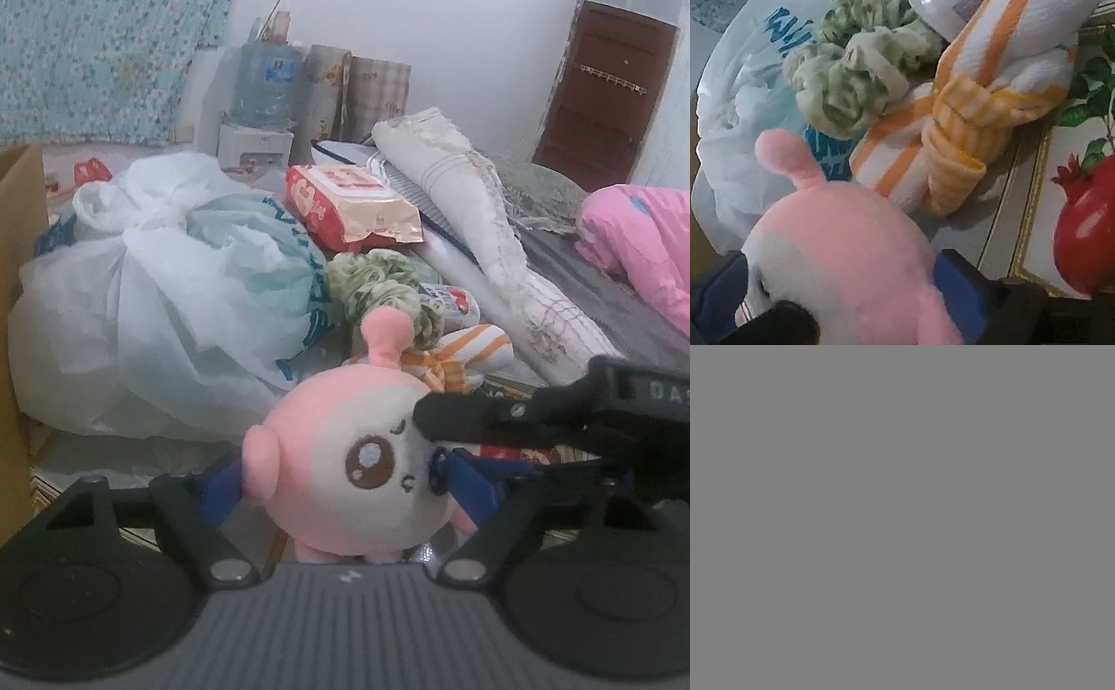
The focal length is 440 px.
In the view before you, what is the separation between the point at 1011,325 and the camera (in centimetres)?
7.9

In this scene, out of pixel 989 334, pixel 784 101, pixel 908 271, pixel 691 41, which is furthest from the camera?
pixel 691 41

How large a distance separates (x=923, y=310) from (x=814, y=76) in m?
0.103

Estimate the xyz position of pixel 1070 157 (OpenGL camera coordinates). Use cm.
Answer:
(6.2, 0.5, -15.5)

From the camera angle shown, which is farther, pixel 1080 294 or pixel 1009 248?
pixel 1009 248

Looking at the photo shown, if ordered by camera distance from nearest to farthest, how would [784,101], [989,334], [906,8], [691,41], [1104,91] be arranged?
[989,334], [1104,91], [906,8], [784,101], [691,41]

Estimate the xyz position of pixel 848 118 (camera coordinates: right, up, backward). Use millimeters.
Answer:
(-22, 22, -180)

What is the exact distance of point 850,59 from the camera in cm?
16.8

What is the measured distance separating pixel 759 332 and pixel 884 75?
0.104 m

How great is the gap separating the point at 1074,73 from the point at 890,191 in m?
0.090

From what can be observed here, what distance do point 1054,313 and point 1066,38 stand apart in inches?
4.08

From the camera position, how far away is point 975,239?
18.4 centimetres

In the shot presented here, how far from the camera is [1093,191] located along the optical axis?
5.45 inches

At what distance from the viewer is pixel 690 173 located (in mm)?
370

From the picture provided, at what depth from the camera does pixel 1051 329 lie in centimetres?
8.5

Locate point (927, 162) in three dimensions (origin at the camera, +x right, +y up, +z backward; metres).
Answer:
(0.010, 0.004, -0.174)

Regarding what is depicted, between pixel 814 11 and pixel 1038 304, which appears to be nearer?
pixel 1038 304

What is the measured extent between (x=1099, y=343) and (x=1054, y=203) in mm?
87

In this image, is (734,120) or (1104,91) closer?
(1104,91)

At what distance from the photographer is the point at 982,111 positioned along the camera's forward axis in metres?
0.161

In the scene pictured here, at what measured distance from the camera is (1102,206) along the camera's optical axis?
13.3 cm

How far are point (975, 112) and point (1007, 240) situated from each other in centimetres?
5.0

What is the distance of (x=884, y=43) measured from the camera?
0.174 m
